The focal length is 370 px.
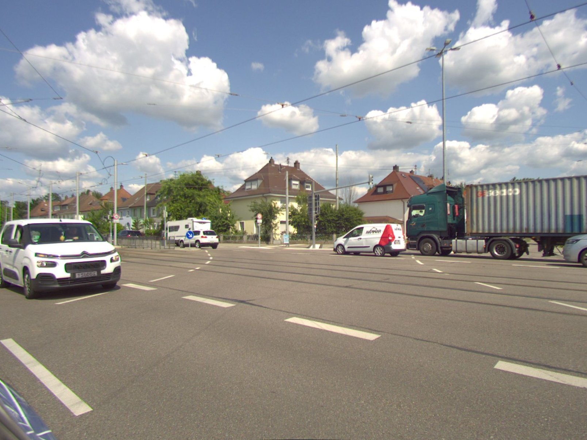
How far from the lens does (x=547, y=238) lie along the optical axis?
1622 centimetres

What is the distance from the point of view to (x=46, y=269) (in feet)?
27.2

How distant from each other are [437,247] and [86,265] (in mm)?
16530

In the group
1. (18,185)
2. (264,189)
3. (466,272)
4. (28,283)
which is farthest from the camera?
(264,189)

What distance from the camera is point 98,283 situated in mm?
9372

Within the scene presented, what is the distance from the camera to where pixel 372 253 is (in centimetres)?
1875

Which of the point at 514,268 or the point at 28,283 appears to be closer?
the point at 28,283

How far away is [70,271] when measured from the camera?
8.62 m

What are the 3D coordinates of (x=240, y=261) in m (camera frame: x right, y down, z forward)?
(-2.66, 2.01, 18.44)

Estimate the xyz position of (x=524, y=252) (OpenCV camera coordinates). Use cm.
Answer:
(1067, 146, 1659)

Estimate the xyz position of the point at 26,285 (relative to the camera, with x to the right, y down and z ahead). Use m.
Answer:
(-5.87, 1.40, 8.25)

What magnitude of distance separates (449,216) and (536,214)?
3.95m

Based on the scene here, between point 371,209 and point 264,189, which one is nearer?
point 264,189

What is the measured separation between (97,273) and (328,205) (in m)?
36.2

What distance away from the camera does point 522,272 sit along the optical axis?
11.6m

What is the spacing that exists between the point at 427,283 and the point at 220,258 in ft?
45.7

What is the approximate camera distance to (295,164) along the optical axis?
56.4 metres

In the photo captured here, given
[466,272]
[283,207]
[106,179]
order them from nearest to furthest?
[466,272] → [106,179] → [283,207]

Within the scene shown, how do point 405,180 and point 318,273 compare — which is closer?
point 318,273

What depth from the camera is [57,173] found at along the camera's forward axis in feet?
80.1

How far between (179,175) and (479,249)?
42.3 meters

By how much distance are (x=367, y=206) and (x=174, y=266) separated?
45436mm

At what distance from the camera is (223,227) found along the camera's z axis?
46.6 m
